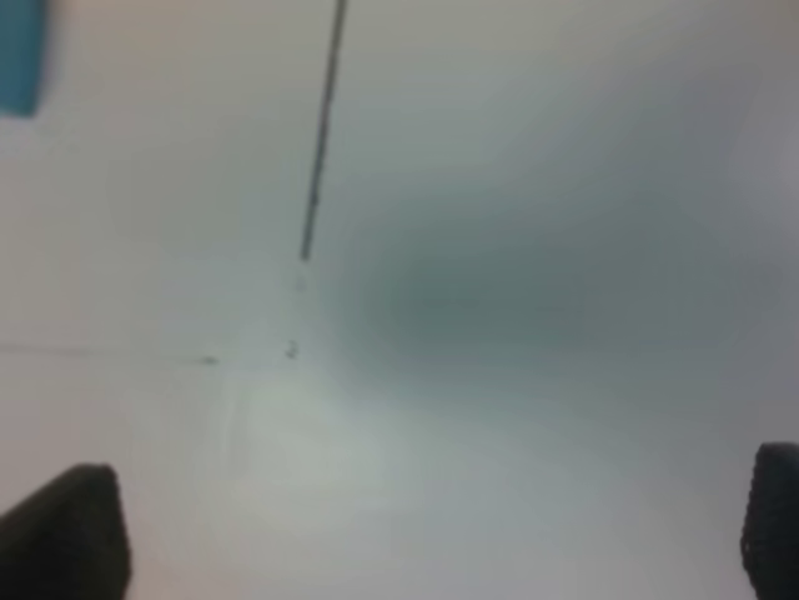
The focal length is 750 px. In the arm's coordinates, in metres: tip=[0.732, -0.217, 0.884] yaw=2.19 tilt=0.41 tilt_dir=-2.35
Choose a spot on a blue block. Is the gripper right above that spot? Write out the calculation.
Blue block: pixel (23, 94)
Spot straight below the gripper: (439, 399)
Error right in the image ~ -0.138 m
Error up in the image ~ 0.103 m
Image right, in the arm's axes = (cos(yaw), sin(yaw)) = (cos(2.19), sin(2.19)) = (-0.580, 0.814)
Image up, in the arm's axes = (-sin(yaw), cos(yaw)) = (-0.814, -0.580)
Move = error right * image right + error up * image up = -0.138 * (-0.580, 0.814) + 0.103 * (-0.814, -0.580) = (-0.004, -0.172) m
Target = tip + move = (0.732, -0.217) + (-0.004, -0.172) = (0.728, -0.389) m
Length of the move = sqrt((-0.004)**2 + (-0.172)**2) = 0.172 m
Lined up (within 0.02 m)? 0.172 >= 0.02, so no
